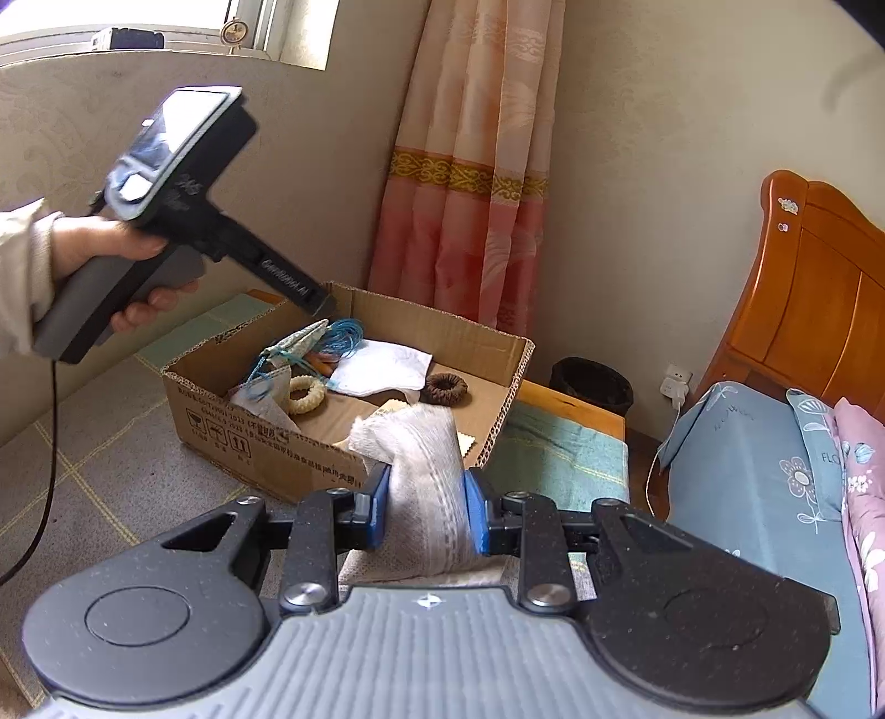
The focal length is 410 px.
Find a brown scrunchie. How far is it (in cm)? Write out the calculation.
Position in the image: (447, 390)
Edges: (425, 385), (466, 392)
Apparent size = sqrt((466 - 425)^2 + (392 - 385)^2) = 42 px
Physical size: about 4.0 cm
Distance = focal length * physical size / apparent size = 410 * 4.0 / 42 = 39.0 cm
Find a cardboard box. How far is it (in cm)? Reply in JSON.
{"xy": [290, 465], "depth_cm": 26.1}
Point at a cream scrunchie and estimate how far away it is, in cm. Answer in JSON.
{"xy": [308, 383], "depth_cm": 36.9}
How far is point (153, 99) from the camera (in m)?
0.293
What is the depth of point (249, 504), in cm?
8.7
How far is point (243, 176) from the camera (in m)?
0.480
